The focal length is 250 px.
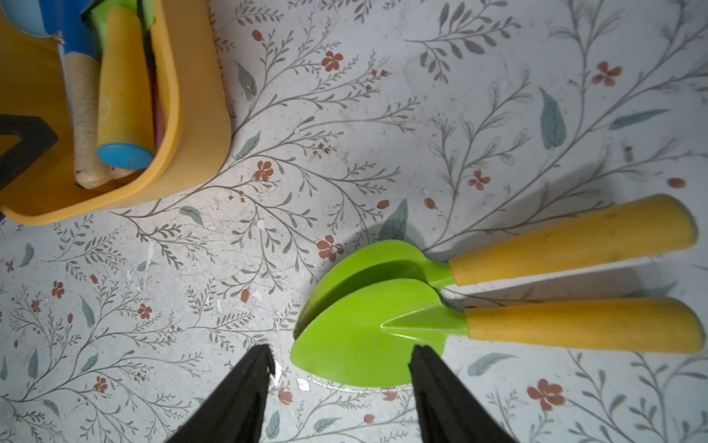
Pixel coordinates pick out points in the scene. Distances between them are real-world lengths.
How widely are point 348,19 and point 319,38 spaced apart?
0.02m

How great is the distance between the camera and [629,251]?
4.73 inches

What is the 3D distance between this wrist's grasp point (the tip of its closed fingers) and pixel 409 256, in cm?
8.6

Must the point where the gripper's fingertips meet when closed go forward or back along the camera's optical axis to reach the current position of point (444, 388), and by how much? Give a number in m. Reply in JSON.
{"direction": "back", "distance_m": 0.020}

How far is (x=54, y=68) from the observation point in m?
0.21

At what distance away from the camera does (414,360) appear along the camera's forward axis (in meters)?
0.10

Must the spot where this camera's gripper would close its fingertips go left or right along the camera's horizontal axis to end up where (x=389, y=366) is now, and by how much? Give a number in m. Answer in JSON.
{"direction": "right", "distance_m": 0.032}

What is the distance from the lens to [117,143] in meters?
0.15

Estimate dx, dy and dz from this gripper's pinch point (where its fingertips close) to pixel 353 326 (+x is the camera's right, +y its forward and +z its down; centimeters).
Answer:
(0.7, 7.2, 1.8)

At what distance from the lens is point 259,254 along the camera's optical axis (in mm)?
202

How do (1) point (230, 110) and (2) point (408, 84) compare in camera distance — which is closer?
(2) point (408, 84)

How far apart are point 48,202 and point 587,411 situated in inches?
15.64

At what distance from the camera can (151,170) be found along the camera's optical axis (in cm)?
13.6

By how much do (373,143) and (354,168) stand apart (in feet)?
0.07

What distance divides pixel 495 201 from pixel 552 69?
8.4 cm

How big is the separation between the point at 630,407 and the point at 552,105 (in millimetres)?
182

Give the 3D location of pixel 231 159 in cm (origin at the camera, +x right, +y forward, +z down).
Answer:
(-9.1, 20.4, -4.4)

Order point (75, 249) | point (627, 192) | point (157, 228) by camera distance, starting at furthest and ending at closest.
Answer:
point (75, 249)
point (157, 228)
point (627, 192)

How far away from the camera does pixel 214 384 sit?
0.21 metres

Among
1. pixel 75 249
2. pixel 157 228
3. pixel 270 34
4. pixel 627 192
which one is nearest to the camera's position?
pixel 627 192

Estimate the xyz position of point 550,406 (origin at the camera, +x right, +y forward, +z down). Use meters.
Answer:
(0.137, 0.163, 0.116)

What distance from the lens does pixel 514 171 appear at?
0.16 meters

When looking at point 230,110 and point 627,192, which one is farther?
point 230,110

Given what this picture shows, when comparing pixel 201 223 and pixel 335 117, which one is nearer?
pixel 335 117

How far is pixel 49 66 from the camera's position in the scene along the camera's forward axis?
203mm

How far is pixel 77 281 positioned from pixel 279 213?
0.22 metres

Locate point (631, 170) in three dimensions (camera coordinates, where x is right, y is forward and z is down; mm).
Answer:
(175, 150, -26)
